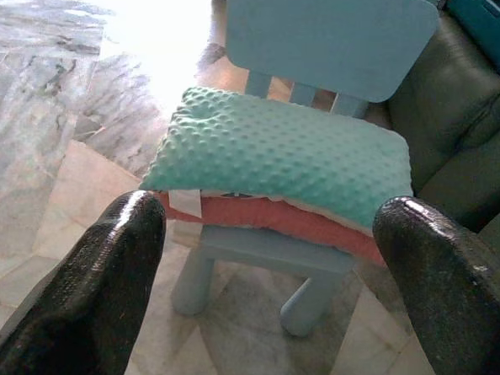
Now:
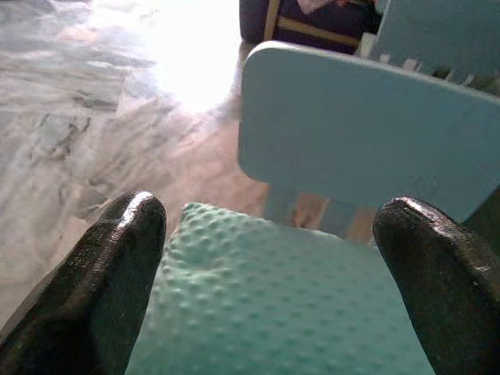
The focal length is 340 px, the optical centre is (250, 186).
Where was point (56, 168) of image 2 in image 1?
[50, 102]
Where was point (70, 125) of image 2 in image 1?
[57, 66]
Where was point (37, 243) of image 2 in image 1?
[43, 160]
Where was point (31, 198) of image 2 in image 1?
[31, 125]
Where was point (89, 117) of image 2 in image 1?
[74, 59]
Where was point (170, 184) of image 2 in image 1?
[156, 115]
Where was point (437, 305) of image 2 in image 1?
on the gripper
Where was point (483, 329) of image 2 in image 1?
on the gripper
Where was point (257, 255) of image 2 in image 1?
[244, 108]
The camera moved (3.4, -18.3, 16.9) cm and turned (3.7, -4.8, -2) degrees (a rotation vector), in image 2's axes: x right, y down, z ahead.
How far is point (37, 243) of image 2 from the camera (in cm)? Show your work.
Match in image 1: (43, 160)
Lens distortion: small
Without the rotation = (43, 160) rotated by (-3.7, 4.8, 2) degrees = (81, 176)
Parallax in y = 176 - 243 = -67 px
Pixels from centre = 176 - 186 = -10 px
Depth = (focal length × move down - pixels from centre × move ahead) / parallax = (340 × (-18.3) - (-10) × 16.9) / (-67) = (-6222 - (-169)) / (-67) = -6053 / (-67) = 90.3 cm
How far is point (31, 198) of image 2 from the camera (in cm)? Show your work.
Match in image 1: (31, 125)
Lens distortion: small
Without the rotation = (31, 125) rotated by (-3.7, 4.8, 2) degrees = (73, 143)
Parallax in y = 143 - 198 = -55 px
Pixels from centre = 143 - 186 = -43 px
Depth = (focal length × move down - pixels from centre × move ahead) / parallax = (340 × (-18.3) - (-43) × 16.9) / (-55) = (-6222 - (-726.7)) / (-55) = -5495.3 / (-55) = 99.9 cm
